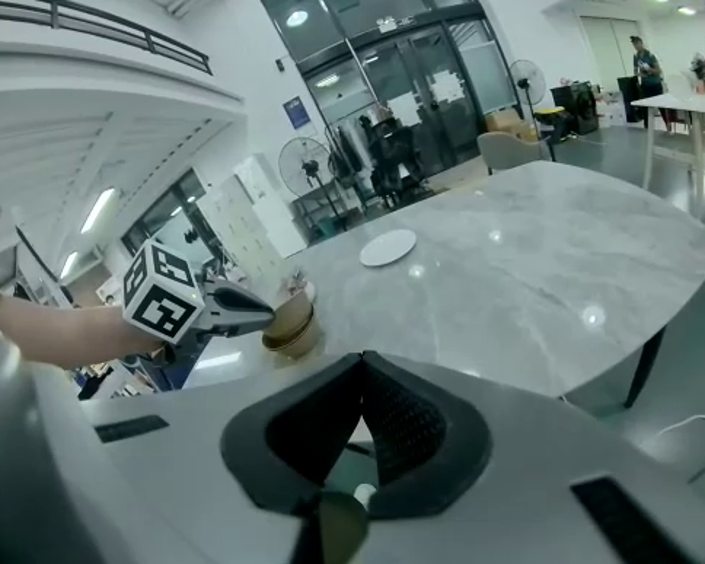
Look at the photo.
3D distance between the spot at pixel <549, 108> and the darker bowl at <289, 344>: 4.89m.
farthest of the spot at pixel <542, 118> and the spot at pixel <227, 260>: The spot at pixel <227, 260>.
camera-to-darker bowl at <289, 344> distance: 0.37m.
the lighter bowl at <283, 311>/the spot at pixel <313, 110> farther from lens: The spot at pixel <313, 110>.
distance camera to the spot at pixel <235, 128>: 2.79m.
the spot at pixel <549, 108> camera range: 2.19m.
